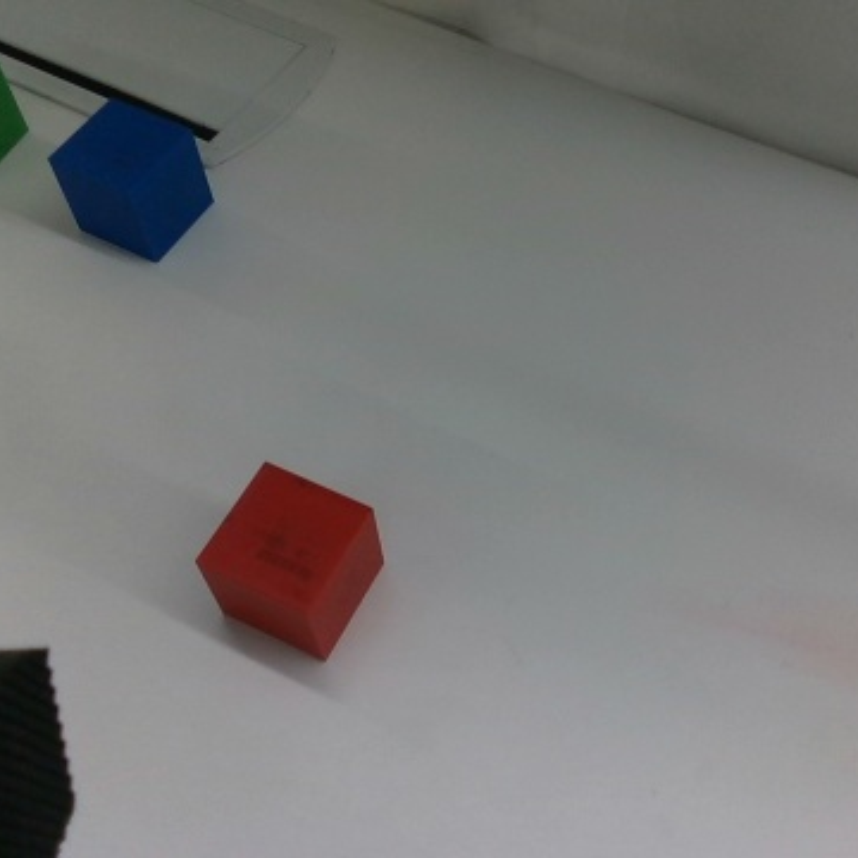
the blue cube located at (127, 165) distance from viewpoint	51cm.
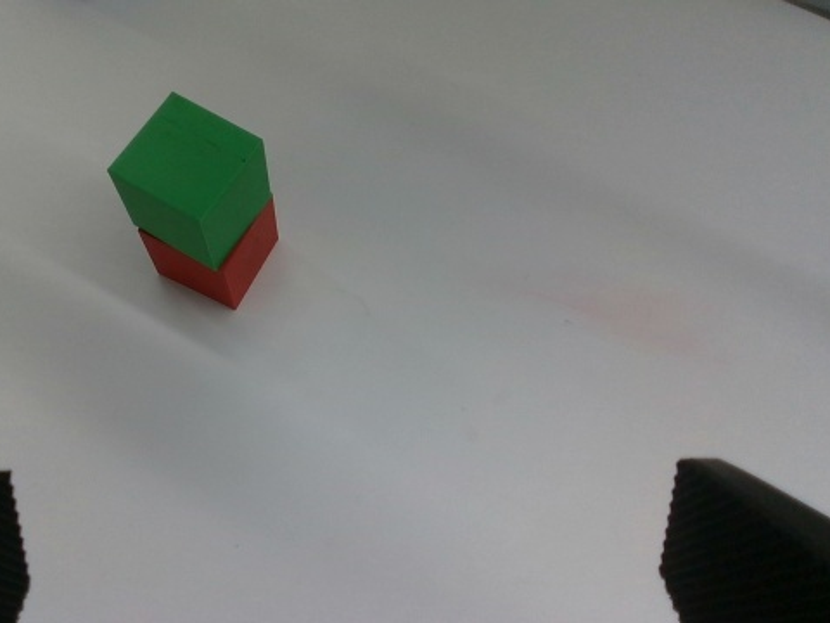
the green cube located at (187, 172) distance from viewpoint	34cm.
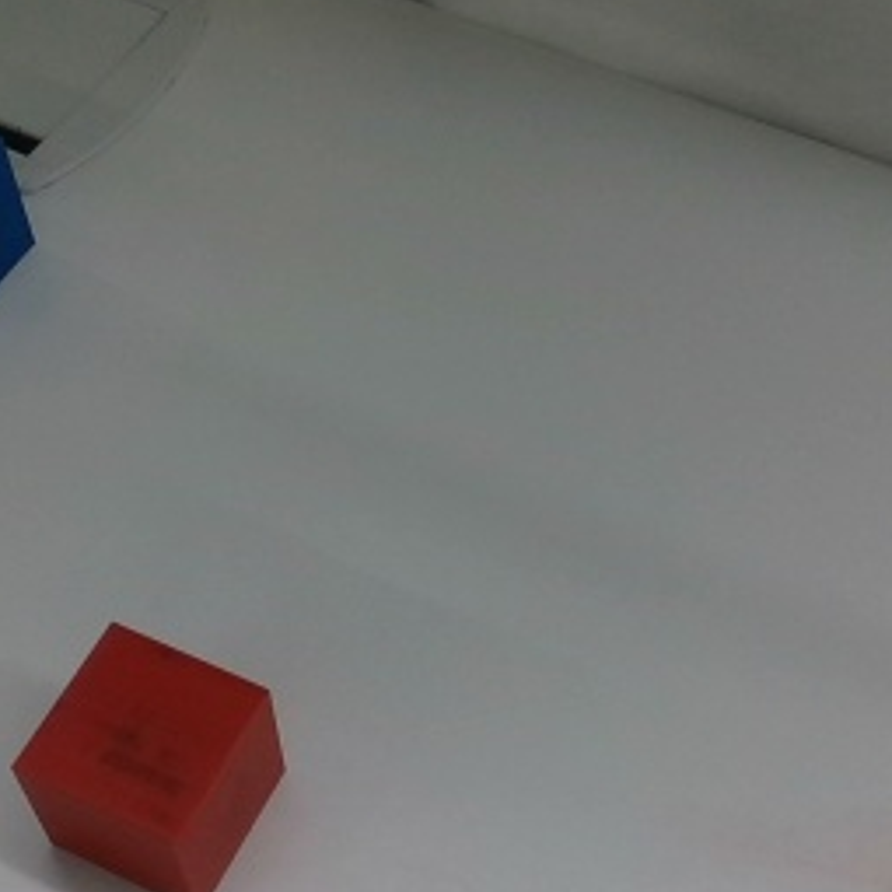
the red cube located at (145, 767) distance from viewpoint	40cm.
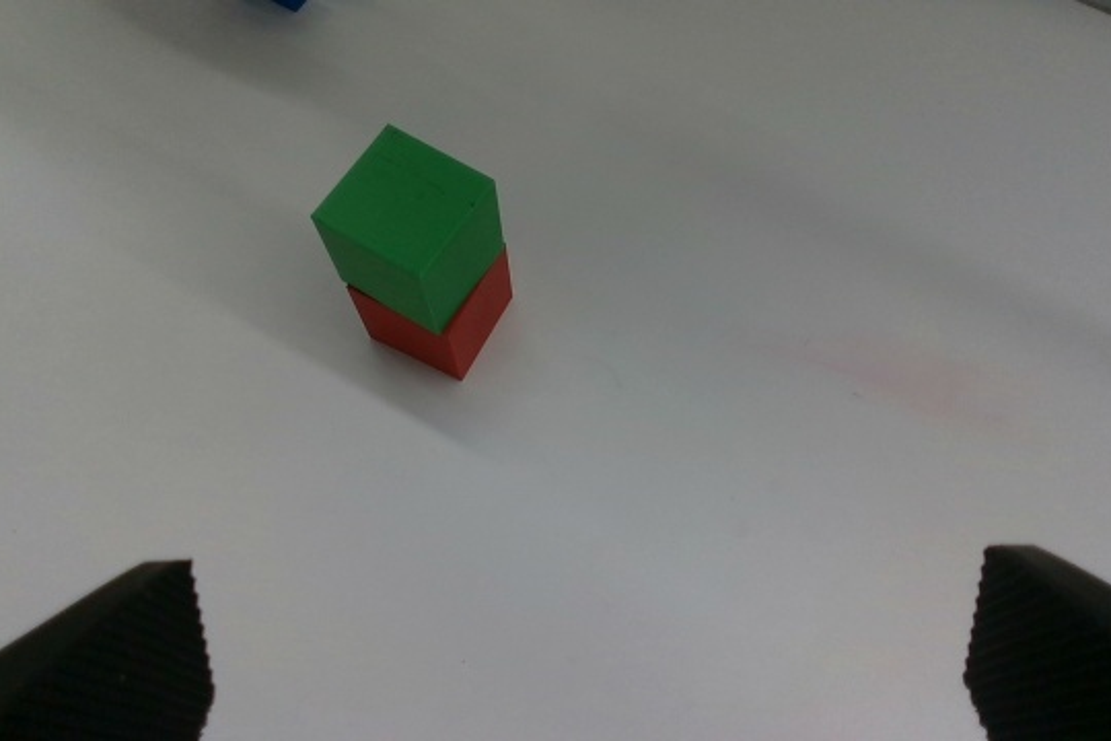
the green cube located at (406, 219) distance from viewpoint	34cm.
